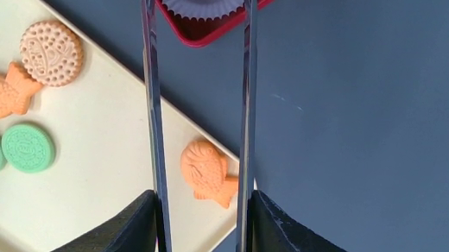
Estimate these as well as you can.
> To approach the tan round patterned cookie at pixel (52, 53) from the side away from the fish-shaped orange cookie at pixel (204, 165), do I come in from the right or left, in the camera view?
left
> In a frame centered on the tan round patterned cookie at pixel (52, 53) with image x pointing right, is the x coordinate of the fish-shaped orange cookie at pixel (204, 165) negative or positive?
positive
